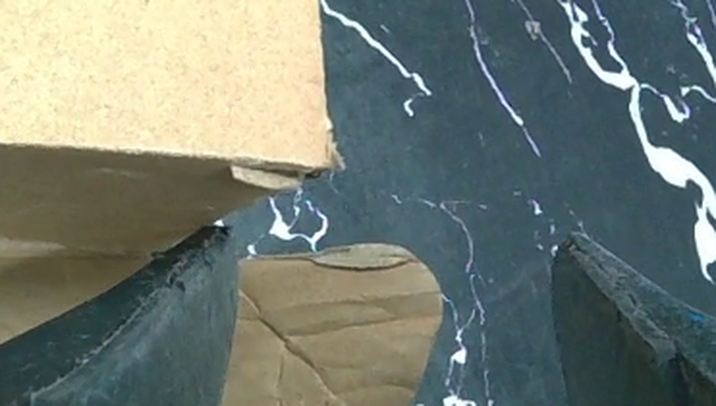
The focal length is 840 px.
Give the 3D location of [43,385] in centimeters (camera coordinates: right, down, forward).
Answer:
(-3.0, 1.7, 8.2)

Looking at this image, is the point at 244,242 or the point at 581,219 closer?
the point at 244,242

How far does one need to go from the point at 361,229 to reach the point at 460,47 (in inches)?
2.45

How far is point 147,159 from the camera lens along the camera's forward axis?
106 mm

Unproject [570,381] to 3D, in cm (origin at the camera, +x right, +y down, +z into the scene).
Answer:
(3.4, 2.9, 13.4)

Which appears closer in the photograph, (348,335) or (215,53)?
(215,53)

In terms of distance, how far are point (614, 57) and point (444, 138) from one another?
8.0cm

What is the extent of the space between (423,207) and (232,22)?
0.099 m

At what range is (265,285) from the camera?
15.7cm

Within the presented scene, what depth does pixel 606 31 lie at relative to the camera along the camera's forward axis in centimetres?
25.8

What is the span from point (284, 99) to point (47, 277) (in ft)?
0.208

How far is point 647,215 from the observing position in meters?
0.250

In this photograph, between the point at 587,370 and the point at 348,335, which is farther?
the point at 348,335

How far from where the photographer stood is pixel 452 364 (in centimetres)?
19.9

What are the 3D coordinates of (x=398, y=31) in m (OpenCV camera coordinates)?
(0.011, -0.044, 0.212)

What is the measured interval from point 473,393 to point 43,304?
0.100 metres

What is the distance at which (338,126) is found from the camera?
19.6 cm

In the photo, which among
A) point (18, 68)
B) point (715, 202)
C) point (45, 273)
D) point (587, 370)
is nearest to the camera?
point (18, 68)

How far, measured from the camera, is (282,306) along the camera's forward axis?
0.157 metres

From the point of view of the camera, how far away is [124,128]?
10.3cm

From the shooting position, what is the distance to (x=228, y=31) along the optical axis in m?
0.113

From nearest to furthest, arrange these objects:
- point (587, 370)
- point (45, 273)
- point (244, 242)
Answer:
point (587, 370), point (45, 273), point (244, 242)

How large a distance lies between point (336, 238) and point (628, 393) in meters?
0.099
